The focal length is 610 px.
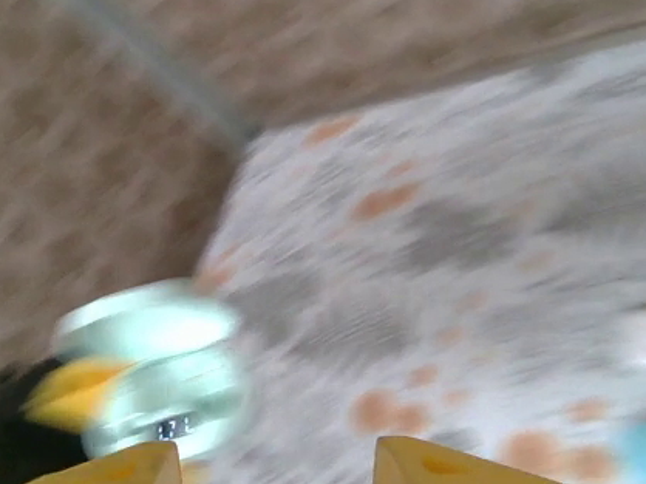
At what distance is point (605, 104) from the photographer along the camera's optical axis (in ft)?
1.861

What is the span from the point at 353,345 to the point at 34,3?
601 millimetres

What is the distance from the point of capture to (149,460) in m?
0.081

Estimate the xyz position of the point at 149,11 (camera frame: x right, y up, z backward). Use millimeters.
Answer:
(-244, 323, -823)

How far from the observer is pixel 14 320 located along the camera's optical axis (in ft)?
2.388

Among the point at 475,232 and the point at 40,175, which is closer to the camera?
the point at 475,232

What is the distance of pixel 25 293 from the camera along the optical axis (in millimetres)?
739

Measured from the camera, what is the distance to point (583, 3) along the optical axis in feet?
2.007

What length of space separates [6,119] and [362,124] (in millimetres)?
452

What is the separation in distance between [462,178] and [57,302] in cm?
53.1

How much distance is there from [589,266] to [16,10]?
0.724m

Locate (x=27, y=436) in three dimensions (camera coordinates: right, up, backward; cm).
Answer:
(-11.7, -7.7, -23.0)

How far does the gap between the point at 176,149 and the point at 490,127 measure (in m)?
0.484

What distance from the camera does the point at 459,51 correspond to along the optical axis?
28.33 inches

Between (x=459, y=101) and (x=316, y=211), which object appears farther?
(x=316, y=211)

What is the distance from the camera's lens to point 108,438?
0.217 metres

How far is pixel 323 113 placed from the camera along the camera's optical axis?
2.866 feet

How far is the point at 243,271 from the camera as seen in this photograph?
30.86 inches

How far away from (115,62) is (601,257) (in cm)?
67.7

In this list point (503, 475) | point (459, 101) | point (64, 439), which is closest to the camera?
point (503, 475)

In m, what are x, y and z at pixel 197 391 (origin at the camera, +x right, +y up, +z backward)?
(-0.046, -0.054, -0.216)

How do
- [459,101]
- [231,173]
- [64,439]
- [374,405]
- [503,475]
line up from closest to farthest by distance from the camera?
[503,475]
[64,439]
[374,405]
[459,101]
[231,173]

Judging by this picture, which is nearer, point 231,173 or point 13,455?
point 13,455
